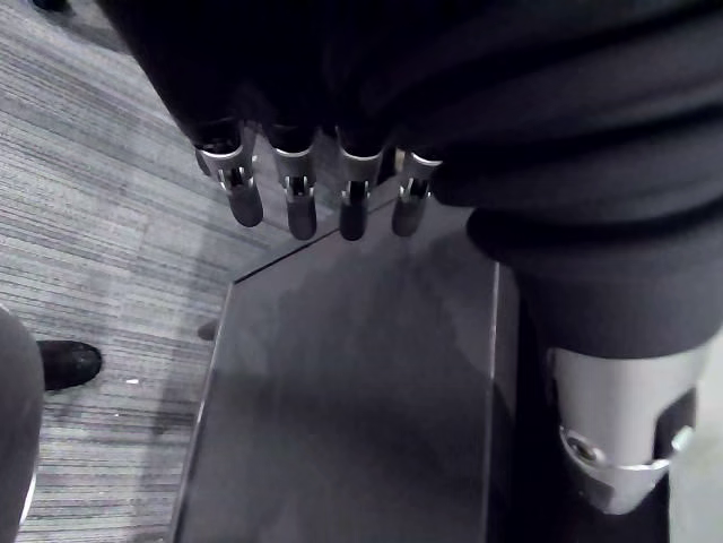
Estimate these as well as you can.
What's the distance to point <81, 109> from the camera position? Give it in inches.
roughly 21.0in
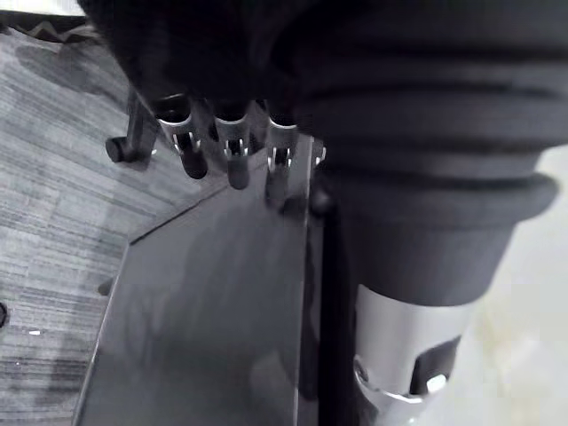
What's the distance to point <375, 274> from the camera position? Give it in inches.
roughly 2.7in
